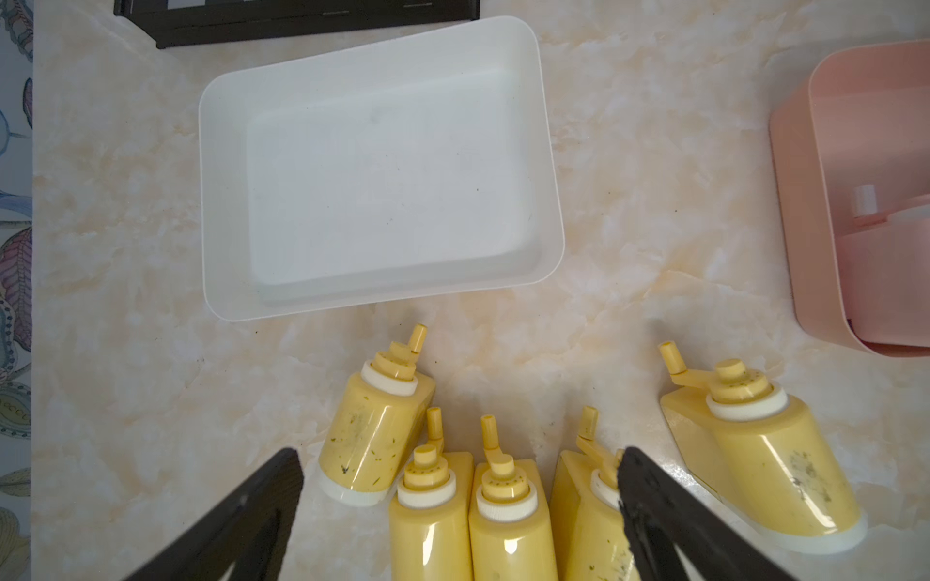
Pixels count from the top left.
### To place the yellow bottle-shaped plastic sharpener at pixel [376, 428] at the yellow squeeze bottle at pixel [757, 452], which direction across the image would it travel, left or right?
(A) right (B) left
A

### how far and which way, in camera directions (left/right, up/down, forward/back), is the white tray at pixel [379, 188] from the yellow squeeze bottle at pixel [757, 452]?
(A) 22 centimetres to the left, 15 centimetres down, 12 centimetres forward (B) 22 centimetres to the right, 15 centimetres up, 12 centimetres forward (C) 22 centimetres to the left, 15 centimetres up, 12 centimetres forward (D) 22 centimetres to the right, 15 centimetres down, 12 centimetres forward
C

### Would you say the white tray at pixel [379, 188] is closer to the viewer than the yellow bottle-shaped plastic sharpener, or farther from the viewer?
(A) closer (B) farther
B

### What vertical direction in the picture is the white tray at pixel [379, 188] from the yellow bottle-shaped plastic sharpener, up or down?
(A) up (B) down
A

